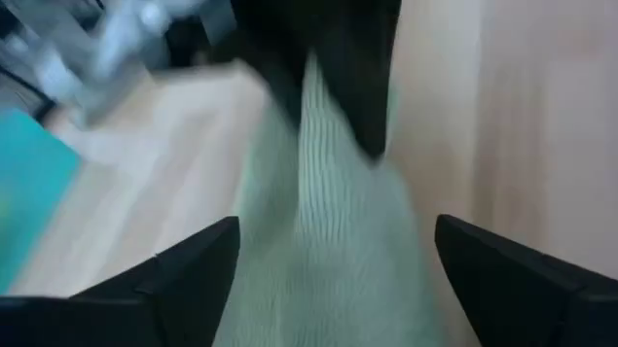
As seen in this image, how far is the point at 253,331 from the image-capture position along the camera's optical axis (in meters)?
0.14

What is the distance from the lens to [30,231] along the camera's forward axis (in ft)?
0.95

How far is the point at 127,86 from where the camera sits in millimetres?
370

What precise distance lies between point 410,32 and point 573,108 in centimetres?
10.4

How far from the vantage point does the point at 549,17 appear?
15.8cm

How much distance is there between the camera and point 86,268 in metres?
0.23

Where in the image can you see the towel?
[328, 241]

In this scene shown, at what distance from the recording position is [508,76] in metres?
0.15

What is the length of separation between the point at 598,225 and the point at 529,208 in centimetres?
2.0

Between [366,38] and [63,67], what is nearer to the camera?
[366,38]

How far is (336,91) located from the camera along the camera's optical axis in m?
0.11

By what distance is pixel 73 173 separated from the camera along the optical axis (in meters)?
0.32

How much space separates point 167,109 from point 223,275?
253 mm

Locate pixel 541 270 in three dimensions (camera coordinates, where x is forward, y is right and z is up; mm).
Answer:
(66, 49, -21)

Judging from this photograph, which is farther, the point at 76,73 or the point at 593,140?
the point at 76,73

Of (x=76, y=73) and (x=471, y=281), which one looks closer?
(x=471, y=281)

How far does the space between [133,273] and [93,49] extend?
1.494 feet

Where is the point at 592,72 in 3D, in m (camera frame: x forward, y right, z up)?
(0.135, 0.123, 0.044)
